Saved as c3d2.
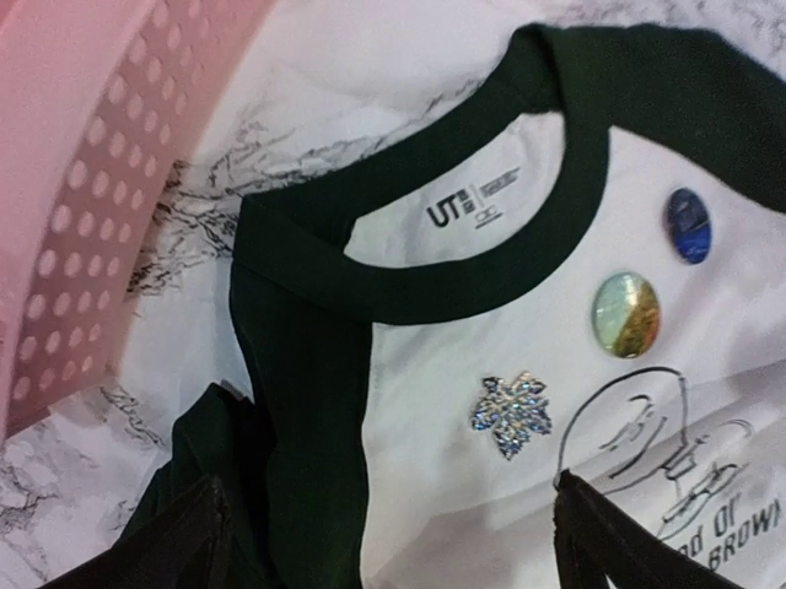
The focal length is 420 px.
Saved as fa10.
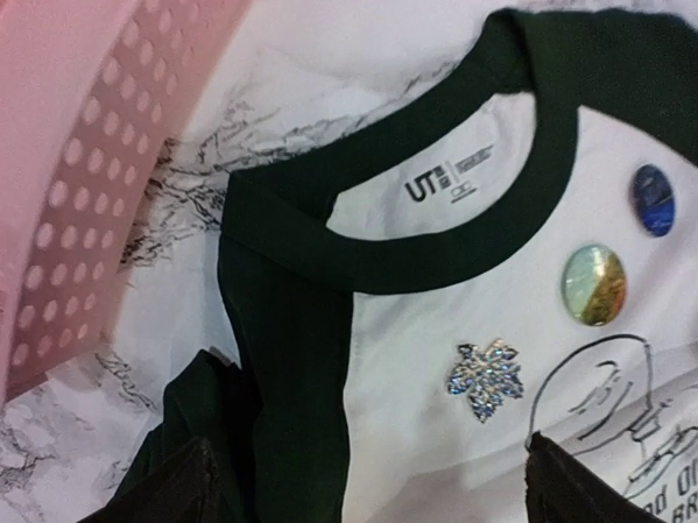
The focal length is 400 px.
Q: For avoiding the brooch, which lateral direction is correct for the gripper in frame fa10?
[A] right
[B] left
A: [B]
